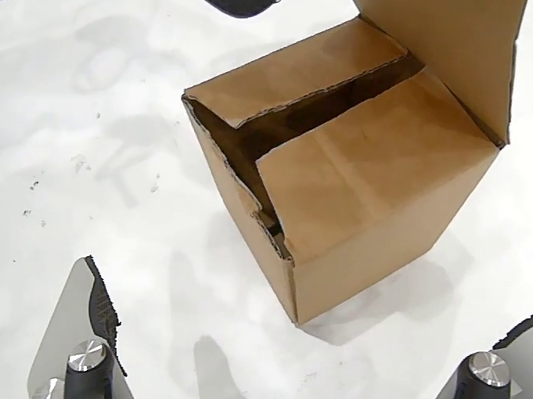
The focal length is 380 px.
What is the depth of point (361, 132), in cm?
12.4
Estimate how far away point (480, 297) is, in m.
0.176
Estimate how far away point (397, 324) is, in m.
0.178
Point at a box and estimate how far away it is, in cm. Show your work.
Position in the image: (348, 145)
Endpoints: (250, 63), (508, 136)
Size in the image = sqrt((508 - 250)^2 + (136 - 63)^2) = 268 px
True size ≈ 9.0 cm
Depth = focal length * true size / size in the image = 380 * 9.0 / 268 = 12.8 cm
